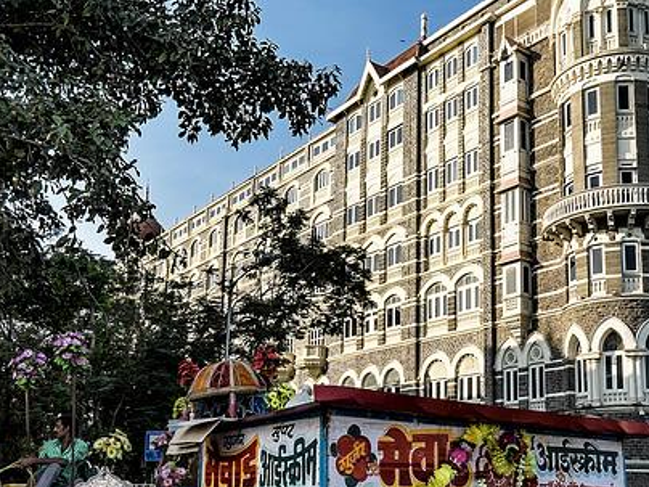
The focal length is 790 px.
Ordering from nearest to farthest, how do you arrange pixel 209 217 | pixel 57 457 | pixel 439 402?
pixel 439 402, pixel 57 457, pixel 209 217

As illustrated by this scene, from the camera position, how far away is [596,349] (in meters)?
27.9

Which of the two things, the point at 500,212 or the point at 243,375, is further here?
the point at 500,212

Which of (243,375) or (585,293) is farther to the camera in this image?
(585,293)

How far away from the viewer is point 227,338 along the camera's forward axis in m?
22.2

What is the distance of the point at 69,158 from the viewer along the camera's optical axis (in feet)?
24.1

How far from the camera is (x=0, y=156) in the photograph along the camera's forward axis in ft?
25.0

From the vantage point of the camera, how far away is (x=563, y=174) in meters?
31.3

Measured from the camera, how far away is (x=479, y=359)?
32.7 meters

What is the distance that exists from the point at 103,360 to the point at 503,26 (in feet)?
76.0

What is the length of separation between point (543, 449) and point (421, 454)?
913 mm

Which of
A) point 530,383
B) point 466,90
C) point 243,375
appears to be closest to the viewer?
point 243,375

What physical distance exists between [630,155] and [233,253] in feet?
105

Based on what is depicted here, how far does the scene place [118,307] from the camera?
86.7 feet

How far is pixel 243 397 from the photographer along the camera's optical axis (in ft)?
24.8

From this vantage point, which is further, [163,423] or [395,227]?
[395,227]

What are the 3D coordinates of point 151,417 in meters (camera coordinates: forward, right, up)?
(25.65, -5.56, -5.71)

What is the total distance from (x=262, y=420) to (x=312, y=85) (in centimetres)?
679

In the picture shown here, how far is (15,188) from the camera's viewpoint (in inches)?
347

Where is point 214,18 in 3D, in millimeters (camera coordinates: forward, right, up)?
(10004, -1298, 2688)

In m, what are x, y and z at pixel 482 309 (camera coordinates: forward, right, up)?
(32.90, 6.78, -2.85)

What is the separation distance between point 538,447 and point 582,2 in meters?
30.4

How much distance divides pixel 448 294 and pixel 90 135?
94.7 feet
